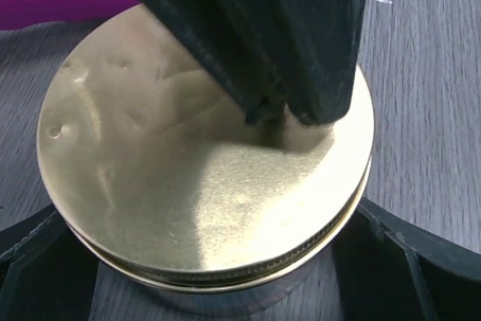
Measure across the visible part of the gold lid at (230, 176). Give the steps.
Real size ≈ 7.7 cm
Edge pixels: (39, 123), (354, 211)
Size in pixels = √((354 − 39)² + (211 − 123)²) = 327 px
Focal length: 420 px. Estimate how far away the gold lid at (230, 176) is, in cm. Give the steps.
Depth = focal length × real size ÷ size in pixels = 420 × 7.7 ÷ 327 = 9.9 cm
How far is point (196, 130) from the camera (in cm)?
9.5
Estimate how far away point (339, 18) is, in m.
0.067
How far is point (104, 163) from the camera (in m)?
0.094
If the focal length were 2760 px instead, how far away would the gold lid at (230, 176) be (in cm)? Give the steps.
Depth = focal length × real size ÷ size in pixels = 2760 × 7.7 ÷ 327 = 65.0 cm
